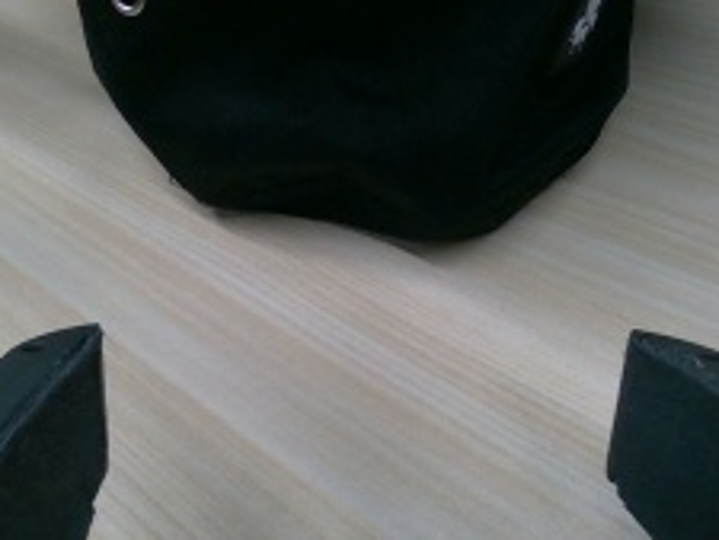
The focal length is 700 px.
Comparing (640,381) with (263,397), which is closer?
(640,381)

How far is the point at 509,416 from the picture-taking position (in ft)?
0.49

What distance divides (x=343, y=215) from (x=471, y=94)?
4.6 cm

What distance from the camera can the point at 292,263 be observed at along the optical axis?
18.2cm

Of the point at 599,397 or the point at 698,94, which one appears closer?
the point at 599,397

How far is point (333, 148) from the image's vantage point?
0.557 ft

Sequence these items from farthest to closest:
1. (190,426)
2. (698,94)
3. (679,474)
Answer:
(698,94)
(190,426)
(679,474)

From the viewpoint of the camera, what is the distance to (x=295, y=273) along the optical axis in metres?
0.18

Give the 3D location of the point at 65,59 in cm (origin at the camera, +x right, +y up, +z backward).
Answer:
(-11.5, 8.2, -26.6)

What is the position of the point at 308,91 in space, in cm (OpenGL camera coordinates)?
(-1.3, 4.3, -16.9)

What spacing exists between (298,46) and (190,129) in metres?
0.04

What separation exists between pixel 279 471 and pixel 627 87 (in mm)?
162

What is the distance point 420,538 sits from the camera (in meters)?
0.13

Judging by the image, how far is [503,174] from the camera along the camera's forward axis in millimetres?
182

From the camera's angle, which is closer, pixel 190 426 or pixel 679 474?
pixel 679 474

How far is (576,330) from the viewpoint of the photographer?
0.17 meters

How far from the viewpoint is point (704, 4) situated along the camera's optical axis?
280 mm

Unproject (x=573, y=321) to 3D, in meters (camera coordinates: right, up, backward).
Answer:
(0.050, -0.012, -0.169)

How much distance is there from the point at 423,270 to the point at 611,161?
0.07m

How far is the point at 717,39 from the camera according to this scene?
0.856 ft

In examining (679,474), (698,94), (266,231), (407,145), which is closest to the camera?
(679,474)

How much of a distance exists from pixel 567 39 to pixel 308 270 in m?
0.08
